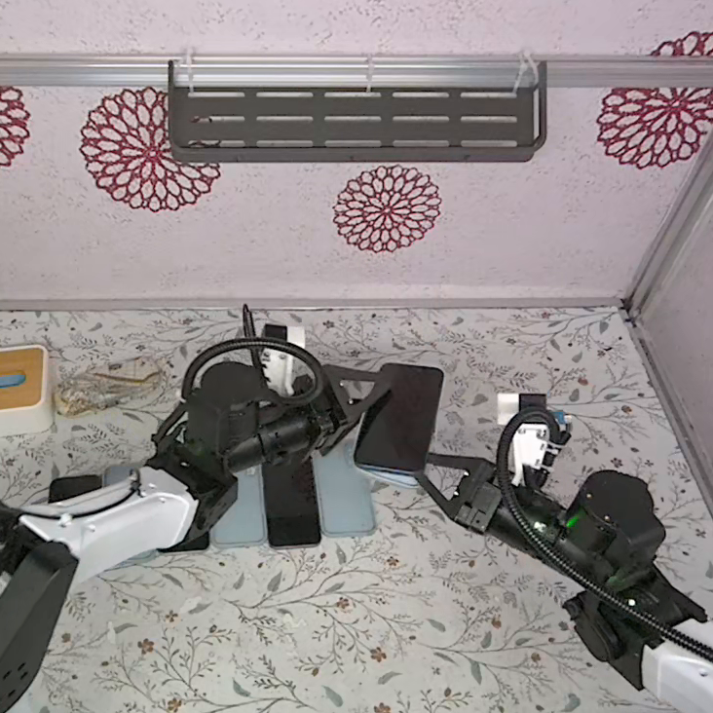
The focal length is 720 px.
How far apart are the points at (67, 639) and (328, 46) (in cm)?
81.6
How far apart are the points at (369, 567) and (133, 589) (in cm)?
30.5
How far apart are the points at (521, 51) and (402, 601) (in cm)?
72.3
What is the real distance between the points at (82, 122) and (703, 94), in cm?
86.3
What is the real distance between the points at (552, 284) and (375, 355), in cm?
36.1
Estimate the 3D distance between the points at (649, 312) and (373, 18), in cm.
72.3
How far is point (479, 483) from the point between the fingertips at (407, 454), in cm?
8.0
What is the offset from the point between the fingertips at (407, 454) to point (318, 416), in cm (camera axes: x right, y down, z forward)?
-9.2, -4.0, -1.5
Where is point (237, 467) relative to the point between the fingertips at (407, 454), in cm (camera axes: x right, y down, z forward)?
-17.3, 1.2, -0.6
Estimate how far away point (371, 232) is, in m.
1.19
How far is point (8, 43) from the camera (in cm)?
92.6
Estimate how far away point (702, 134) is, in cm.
104.2
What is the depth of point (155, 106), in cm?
99.9
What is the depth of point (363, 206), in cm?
114.3
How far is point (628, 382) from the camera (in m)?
1.14
